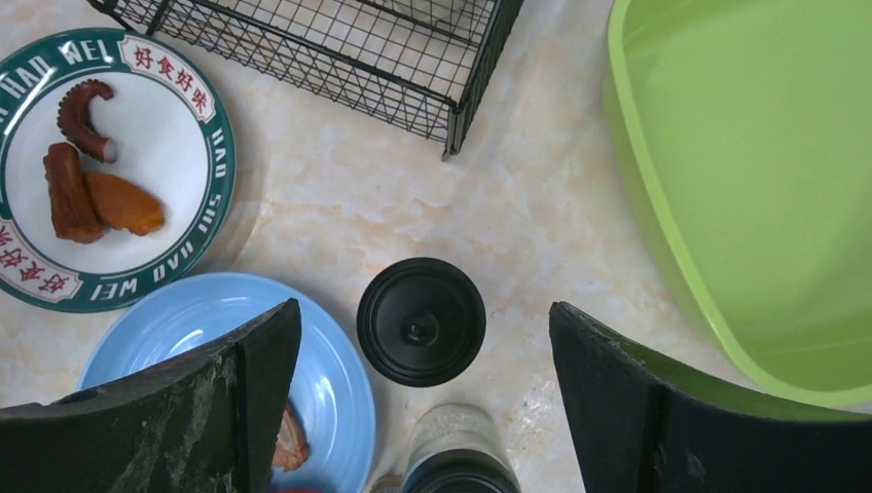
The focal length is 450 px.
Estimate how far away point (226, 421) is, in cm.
9.4
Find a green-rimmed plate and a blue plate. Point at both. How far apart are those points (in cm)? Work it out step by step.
Green-rimmed plate: pixel (165, 122), depth ≈ 32.2 cm
Blue plate: pixel (207, 303), depth ≈ 30.1 cm
Offset across the image ≈ 13.6 cm
Depth offset = 32.2 − 30.1 = 2.1 cm
Straight-line distance = √(offset across the image² + depth offset²) = √(13.6² + 2.1²) = 13.8 cm
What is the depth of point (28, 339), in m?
0.32
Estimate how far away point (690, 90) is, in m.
0.33
